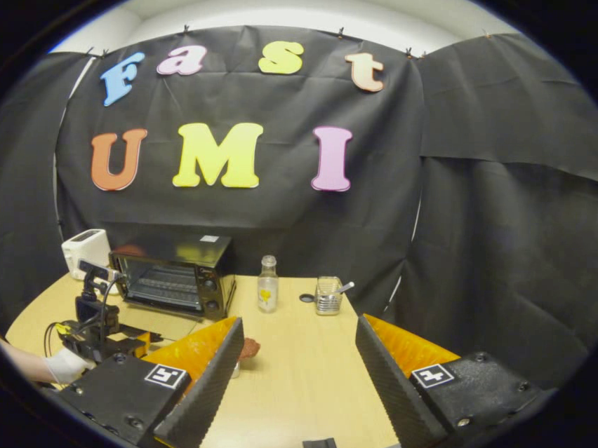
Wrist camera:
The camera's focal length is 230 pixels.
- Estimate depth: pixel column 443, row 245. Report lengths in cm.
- 77.4 centimetres.
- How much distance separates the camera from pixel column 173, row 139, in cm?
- 76.0 centimetres.
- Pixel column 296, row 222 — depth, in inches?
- 35.6 inches.
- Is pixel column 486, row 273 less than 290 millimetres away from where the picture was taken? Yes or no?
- No.
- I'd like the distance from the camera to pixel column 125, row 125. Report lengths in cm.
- 67.8 centimetres.
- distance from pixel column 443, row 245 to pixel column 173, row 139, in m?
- 1.200 metres.
